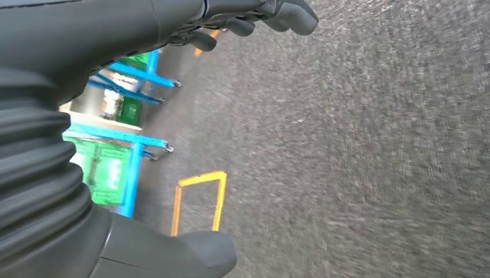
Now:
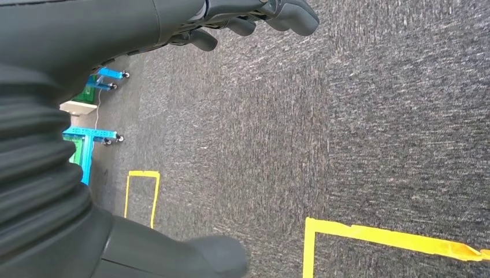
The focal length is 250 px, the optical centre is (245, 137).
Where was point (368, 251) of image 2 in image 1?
out of view
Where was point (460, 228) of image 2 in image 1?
out of view
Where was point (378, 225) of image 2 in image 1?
out of view
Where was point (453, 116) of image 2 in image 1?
out of view
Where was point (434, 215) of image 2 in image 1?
out of view
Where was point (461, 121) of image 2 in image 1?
out of view
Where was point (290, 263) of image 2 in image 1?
out of view
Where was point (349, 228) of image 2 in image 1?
out of view
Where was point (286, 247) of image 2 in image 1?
out of view
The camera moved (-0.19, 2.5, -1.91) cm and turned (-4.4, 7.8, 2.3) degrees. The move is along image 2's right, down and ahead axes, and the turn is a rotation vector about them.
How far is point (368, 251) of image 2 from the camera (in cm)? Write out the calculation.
Same point in image 1: out of view, so can't triangulate
Depth ≈ 45.8 cm
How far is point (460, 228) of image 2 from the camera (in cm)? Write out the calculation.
Same point in image 1: out of view, so can't triangulate
Depth ≈ 36.5 cm
